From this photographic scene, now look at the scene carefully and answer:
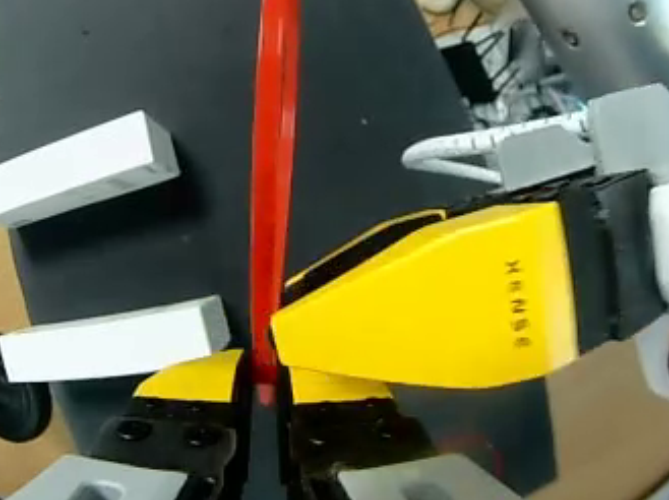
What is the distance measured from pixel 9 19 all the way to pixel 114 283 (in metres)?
0.505

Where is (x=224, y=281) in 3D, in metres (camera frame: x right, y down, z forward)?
(-0.138, 0.042, 0.539)

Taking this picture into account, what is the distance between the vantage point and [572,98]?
102.8 centimetres

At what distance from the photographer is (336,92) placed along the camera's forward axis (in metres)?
0.547

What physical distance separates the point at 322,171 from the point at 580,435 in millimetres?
1597

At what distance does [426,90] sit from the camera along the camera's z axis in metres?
0.557

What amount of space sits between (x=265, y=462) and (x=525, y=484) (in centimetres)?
41.6

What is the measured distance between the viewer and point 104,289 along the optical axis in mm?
527

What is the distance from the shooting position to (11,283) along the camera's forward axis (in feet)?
4.138

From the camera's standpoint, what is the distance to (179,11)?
1.724 ft

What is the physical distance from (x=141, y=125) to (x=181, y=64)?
0.163 metres

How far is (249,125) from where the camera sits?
0.540 meters

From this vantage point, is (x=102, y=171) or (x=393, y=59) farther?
(x=393, y=59)

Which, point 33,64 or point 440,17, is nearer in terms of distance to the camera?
point 33,64

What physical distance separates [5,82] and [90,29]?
0.177 m

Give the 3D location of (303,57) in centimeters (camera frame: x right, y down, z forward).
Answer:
(-3.7, -25.9, 54.1)

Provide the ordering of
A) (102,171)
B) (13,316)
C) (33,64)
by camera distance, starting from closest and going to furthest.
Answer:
1. (102,171)
2. (33,64)
3. (13,316)

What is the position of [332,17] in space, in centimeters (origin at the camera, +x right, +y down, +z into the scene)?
(0.5, -32.5, 54.4)

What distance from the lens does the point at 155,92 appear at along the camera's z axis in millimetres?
526

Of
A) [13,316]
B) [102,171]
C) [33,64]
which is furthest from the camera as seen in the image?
[13,316]

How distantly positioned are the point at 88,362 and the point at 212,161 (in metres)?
0.299

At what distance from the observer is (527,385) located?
0.576m
